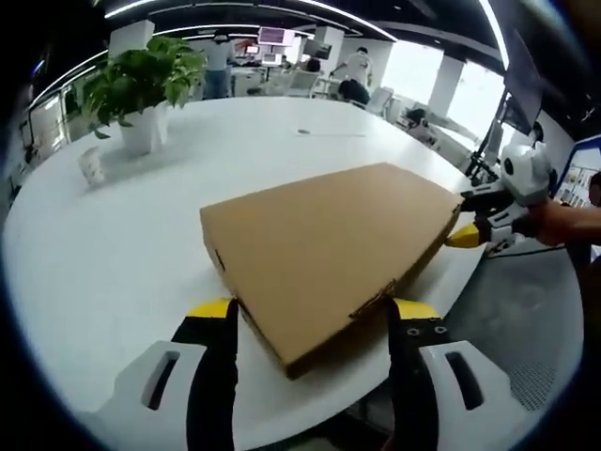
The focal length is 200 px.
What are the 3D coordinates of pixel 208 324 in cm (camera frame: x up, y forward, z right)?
(-5.1, 7.7, -4.8)

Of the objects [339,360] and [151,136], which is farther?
[151,136]

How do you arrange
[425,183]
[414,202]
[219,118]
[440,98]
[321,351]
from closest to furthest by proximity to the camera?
1. [321,351]
2. [414,202]
3. [425,183]
4. [219,118]
5. [440,98]

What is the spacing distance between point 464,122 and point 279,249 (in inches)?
219.23

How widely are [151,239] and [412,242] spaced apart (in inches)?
12.87

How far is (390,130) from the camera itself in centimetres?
89.2

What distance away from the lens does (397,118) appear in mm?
4344

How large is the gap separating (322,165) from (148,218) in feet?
1.239

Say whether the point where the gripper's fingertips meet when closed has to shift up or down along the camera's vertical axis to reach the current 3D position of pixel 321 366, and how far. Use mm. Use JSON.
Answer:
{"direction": "down", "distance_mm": 105}

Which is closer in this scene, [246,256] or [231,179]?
[246,256]

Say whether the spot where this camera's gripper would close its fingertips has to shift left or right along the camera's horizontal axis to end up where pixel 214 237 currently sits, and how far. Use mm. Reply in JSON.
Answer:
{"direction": "left", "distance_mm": 68}

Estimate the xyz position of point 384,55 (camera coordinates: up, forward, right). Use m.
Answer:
(4.854, 4.168, 2.263)

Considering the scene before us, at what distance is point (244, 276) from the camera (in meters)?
0.111

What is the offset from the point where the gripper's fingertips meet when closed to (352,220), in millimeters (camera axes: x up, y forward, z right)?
(49, 37, 38)

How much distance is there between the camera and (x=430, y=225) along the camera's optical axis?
0.169 meters

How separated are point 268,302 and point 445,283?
1.018ft

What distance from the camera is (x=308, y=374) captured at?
15.8cm

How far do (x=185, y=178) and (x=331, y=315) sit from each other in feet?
1.225

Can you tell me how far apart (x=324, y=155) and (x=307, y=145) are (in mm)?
65

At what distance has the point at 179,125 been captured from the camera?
0.531 metres

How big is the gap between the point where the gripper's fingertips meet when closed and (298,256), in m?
0.026

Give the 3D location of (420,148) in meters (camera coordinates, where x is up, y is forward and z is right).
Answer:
(0.324, 0.792, 0.521)

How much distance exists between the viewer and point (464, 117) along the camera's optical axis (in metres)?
3.324

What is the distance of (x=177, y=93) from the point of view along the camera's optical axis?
287mm

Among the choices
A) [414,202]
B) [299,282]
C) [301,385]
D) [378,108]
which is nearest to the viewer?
[299,282]

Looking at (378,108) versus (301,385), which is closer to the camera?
(301,385)

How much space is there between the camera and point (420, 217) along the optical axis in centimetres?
17.8
